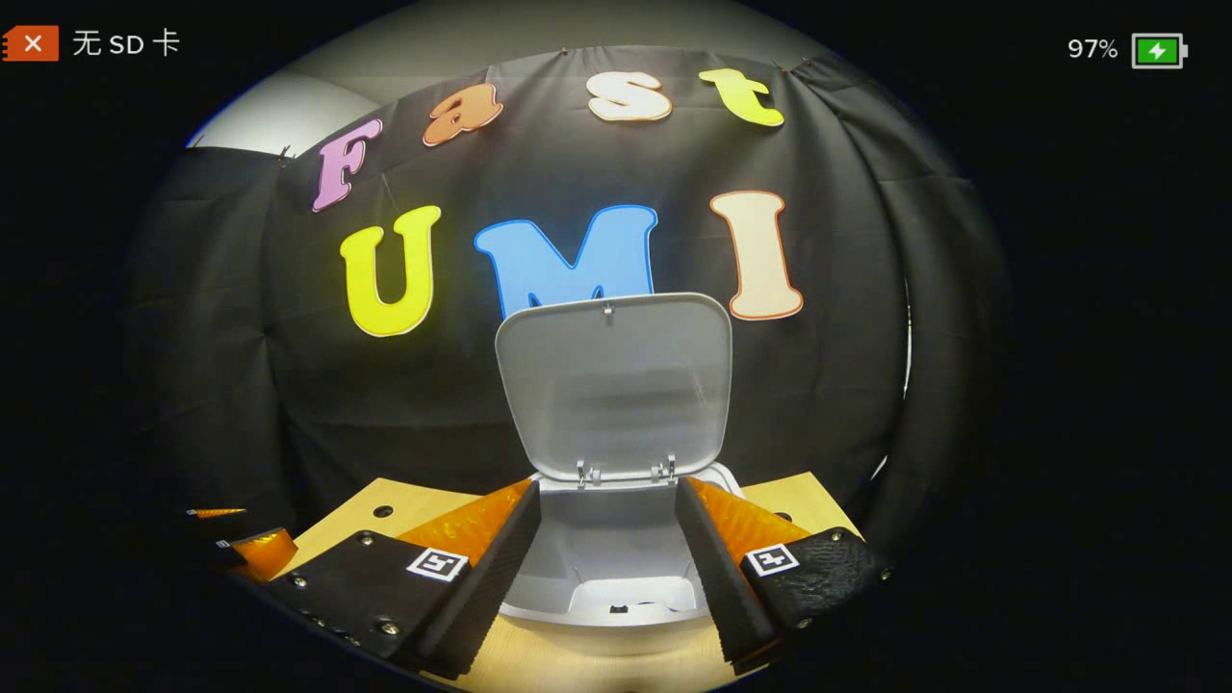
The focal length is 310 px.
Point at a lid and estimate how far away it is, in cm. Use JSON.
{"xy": [613, 362], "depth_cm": 24.4}
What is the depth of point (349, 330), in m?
0.51
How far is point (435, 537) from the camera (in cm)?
7.6
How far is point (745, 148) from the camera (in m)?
0.45
